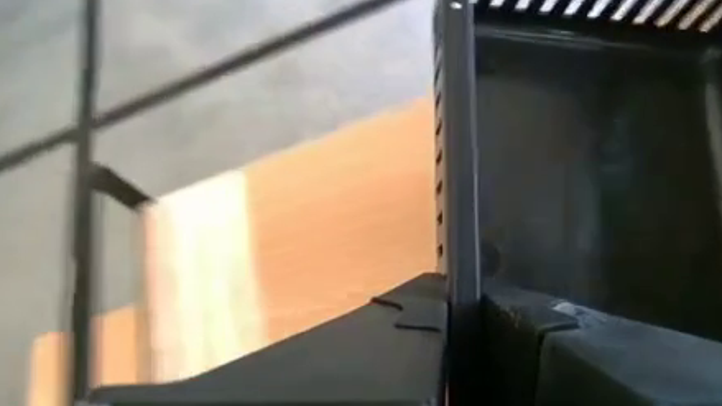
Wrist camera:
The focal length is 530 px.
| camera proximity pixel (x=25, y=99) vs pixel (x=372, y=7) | pixel (x=372, y=7) |
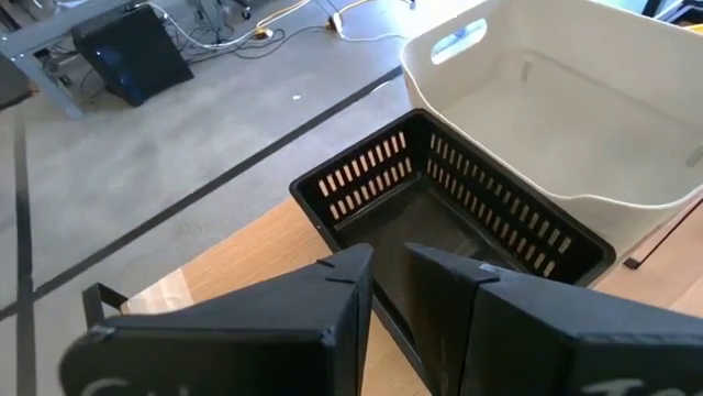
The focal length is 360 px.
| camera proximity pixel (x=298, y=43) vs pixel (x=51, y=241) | pixel (x=51, y=241) |
